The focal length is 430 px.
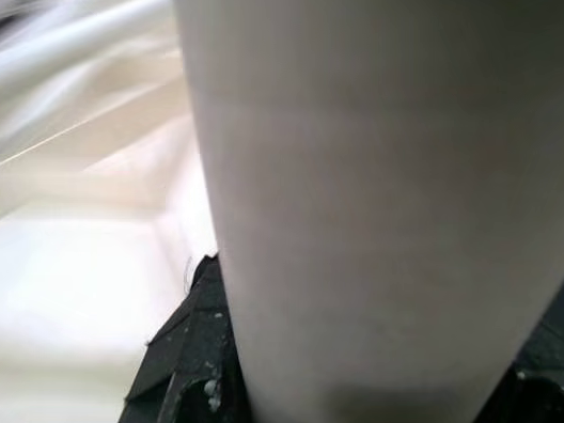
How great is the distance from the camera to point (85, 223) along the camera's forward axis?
26.5 cm

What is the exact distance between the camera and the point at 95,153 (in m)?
0.31

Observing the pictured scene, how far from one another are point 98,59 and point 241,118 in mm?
382

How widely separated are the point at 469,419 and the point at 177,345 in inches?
1.72

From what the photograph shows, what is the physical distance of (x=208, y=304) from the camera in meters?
0.07

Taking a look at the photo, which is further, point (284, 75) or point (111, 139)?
point (111, 139)

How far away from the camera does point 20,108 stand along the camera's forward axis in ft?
1.06

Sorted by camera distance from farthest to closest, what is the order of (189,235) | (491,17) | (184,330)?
(189,235) > (184,330) > (491,17)

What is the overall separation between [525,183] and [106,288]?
0.22 meters

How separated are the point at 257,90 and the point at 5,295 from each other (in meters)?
0.23

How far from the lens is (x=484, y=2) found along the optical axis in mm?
43

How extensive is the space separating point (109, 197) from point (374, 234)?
258 millimetres

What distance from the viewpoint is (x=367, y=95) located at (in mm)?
47

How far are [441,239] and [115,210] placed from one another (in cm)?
25.1

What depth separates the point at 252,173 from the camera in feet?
0.18

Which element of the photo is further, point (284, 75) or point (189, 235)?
point (189, 235)

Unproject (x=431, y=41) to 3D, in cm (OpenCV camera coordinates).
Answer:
(1.6, -1.8, 4.4)

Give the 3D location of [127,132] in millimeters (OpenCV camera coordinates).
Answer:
(-114, -58, 323)

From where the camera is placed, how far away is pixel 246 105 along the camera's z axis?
5.1 centimetres

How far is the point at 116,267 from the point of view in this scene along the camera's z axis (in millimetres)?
236

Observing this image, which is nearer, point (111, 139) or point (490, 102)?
point (490, 102)

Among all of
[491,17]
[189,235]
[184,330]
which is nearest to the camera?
[491,17]

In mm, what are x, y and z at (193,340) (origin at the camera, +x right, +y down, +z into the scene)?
(-13, 19, 64)
